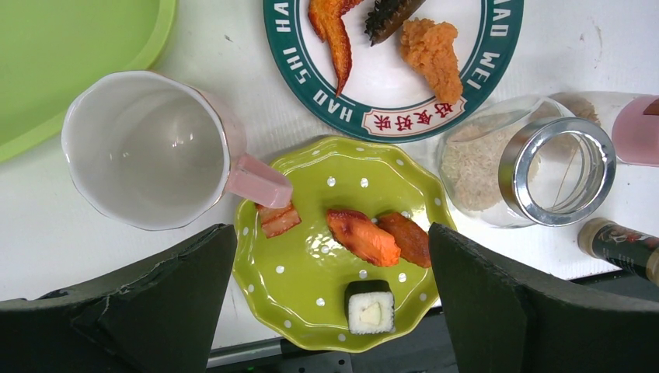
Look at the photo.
[request] In the horizontal range covered by the pink cup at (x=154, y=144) and the pink handle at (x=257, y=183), is the pink cup at the right or left end?
[reply] left
[request] If a robot misplaced the pink cup onto the pink handle's location, which direction in the image fixes it, left or right?
[reply] left
